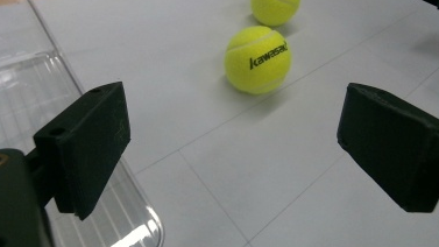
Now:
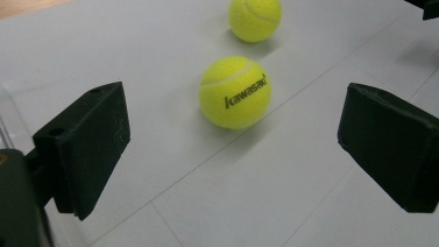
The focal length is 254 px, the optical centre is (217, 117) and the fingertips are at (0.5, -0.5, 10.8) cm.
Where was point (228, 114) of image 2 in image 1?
[252, 75]
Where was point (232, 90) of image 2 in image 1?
[257, 52]
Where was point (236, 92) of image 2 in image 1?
[261, 54]
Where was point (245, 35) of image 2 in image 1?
[265, 18]
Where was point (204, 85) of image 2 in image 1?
[230, 50]
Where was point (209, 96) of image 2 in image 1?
[234, 58]
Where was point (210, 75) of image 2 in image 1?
[236, 40]
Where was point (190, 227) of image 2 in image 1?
[214, 174]
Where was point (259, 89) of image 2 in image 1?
[280, 52]
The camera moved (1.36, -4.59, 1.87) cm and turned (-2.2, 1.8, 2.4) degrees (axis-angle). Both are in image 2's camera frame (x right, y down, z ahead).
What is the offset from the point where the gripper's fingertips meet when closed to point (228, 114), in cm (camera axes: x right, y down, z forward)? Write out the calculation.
Match in image 1: (252, 75)
Lens distortion: small
Corrected for the turn = (252, 75) rotated by (2.2, -1.8, -2.4) degrees = (242, 64)
Parallax in y = 64 − 114 = -50 px
Pixels from centre = 64 − 117 = -53 px
Depth = (focal length × move down − pixels from centre × move ahead) ÷ parallax = (254 × (-4.59) − (-53) × 1.87) ÷ (-50) = (-1165.86 − (-99.11)) ÷ (-50) = -1066.75 ÷ (-50) = 21.3 cm
Right of the camera = (x − centre x) × depth ÷ focal length = (228 − 217) × 21.3 ÷ 254 = 0.9 cm
Down from the camera = (y − centre y) × depth ÷ focal length = (114 − 117) × 21.3 ÷ 254 = -0.3 cm
From the fingertips = (right, down, depth) − fingertips = (0.9, -0.3, 21.3) − (0.5, -0.5, 10.8) = (0.4, 0.2, 10.5) cm
Would closing now pinch that exact spot? no
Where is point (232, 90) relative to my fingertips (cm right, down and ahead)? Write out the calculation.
Match in image 1: (257, 52)
Lens distortion: small
Corrected for the turn = (257, 52) rotated by (2.2, -1.8, -2.4) degrees = (246, 40)
Parallax in y = 40 − 90 = -50 px
Pixels from centre = 40 − 117 = -77 px
Depth = (focal length × move down − pixels from centre × move ahead) ÷ parallax = (254 × (-4.59) − (-77) × 1.87) ÷ (-50) = (-1165.86 − (-143.99)) ÷ (-50) = -1021.87 ÷ (-50) = 20.4 cm
Right of the camera = (x − centre x) × depth ÷ focal length = (232 − 217) × 20.4 ÷ 254 = 1.2 cm
Down from the camera = (y − centre y) × depth ÷ focal length = (90 − 117) × 20.4 ÷ 254 = -2.2 cm
From the fingertips = (right, down, depth) − fingertips = (1.2, -2.2, 20.4) − (0.5, -0.5, 10.8) = (0.7, -1.7, 9.6) cm
Would closing now pinch that exact spot? no
